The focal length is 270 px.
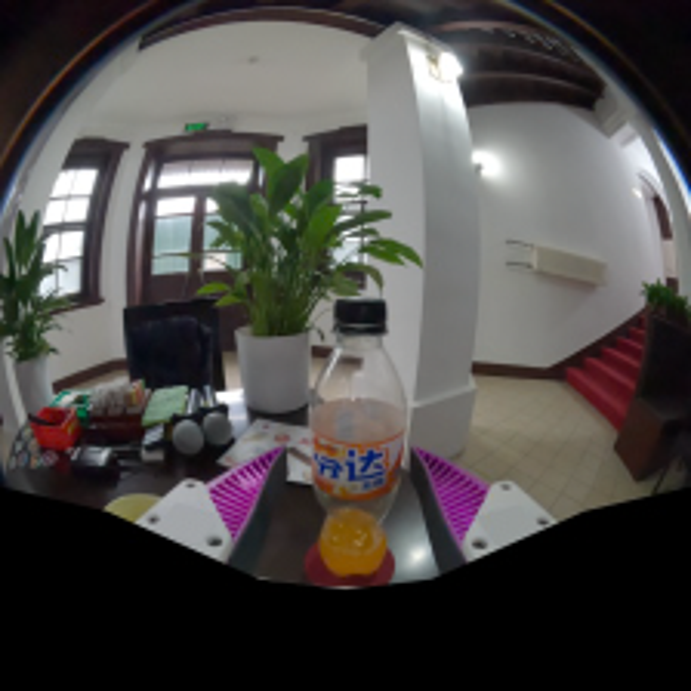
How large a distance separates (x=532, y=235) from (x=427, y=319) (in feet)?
8.08

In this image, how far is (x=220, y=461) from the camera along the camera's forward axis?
35.0cm

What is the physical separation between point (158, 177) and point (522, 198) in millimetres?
4687

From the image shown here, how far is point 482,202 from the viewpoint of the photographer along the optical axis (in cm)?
251.5

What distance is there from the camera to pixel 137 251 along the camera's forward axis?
2427 mm

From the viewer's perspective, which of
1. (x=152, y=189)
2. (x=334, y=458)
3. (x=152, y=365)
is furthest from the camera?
(x=152, y=189)

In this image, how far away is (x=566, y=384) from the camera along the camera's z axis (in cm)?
237.8

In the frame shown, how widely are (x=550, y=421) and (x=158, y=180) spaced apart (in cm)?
516.6

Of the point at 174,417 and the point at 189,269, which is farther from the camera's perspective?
the point at 189,269

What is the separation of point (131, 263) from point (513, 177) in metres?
4.77

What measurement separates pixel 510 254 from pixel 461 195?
1977 millimetres

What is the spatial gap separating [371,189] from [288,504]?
0.64 metres

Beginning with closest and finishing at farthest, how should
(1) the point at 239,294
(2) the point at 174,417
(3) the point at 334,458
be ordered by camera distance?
(3) the point at 334,458
(2) the point at 174,417
(1) the point at 239,294

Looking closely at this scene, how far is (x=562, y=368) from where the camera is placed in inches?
99.14

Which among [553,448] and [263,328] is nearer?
[263,328]

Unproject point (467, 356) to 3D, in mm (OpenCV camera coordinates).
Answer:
(626, 64, 1310)

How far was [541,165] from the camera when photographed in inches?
79.83

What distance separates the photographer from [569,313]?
2.37 meters

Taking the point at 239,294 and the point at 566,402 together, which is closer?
the point at 239,294

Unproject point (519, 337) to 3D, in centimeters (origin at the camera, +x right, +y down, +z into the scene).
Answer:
(202.2, -7.3, 269.3)

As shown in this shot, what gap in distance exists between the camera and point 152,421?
0.36m

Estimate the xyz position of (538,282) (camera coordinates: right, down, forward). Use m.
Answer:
(2.205, -0.713, 2.468)

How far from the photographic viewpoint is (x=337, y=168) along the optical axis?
10.358ft
